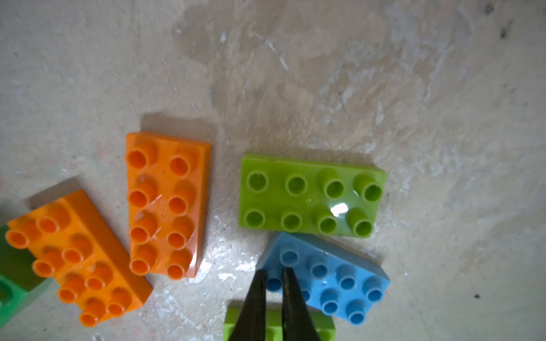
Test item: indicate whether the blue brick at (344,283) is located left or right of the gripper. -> right
